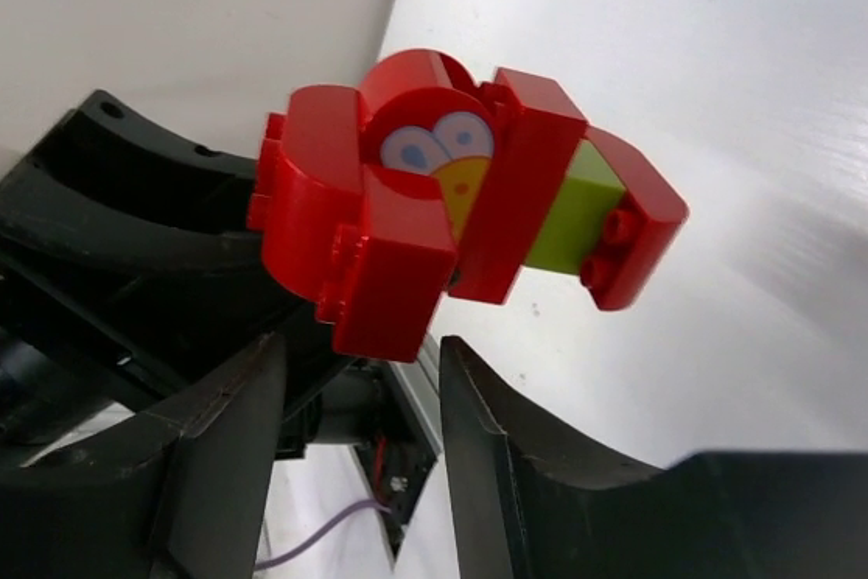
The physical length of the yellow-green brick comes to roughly 3.5 centimetres.
